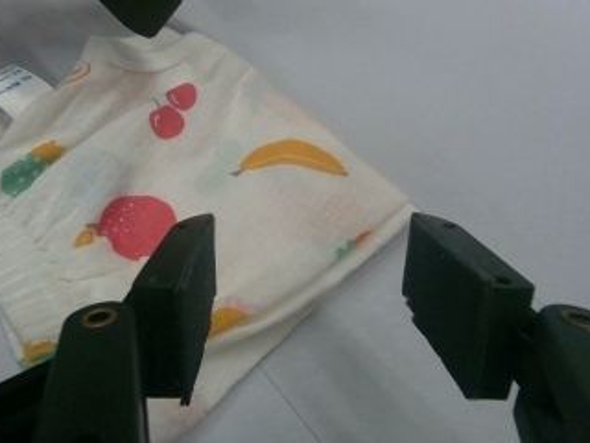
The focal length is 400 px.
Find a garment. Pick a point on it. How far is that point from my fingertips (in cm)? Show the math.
Where the fingertips would meet: pixel (305, 244), depth ≈ 11.2 cm
Garment: pixel (165, 139), depth ≈ 18.3 cm
Forward = object depth − fingertip depth = 18.3 − 11.2 = 7.1 cm
Right of the fingertips ≈ -5.8 cm
Down from the fingertips ≈ -4.4 cm
Distance = √(forward² + right² + down²) = √(7.1² + (-5.8)² + (-4.4)²) = 10.2 cm
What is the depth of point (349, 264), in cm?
15.2
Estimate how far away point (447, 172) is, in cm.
18.2
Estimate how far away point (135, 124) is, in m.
0.184
